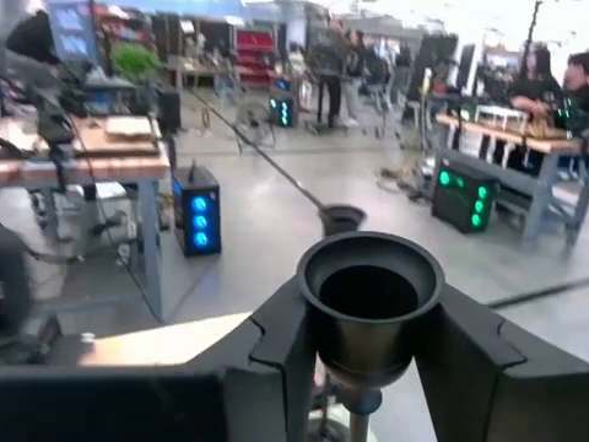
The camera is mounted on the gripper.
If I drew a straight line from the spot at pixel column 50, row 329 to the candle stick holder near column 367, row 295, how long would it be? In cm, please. 68.2
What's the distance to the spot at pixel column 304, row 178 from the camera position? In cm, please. 421.8
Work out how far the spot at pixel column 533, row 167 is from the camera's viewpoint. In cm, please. 280.7
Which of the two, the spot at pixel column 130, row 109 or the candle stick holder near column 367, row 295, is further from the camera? spot at pixel column 130, row 109
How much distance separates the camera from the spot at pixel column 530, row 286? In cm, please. 240.7
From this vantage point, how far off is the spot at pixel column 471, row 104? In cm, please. 326.9
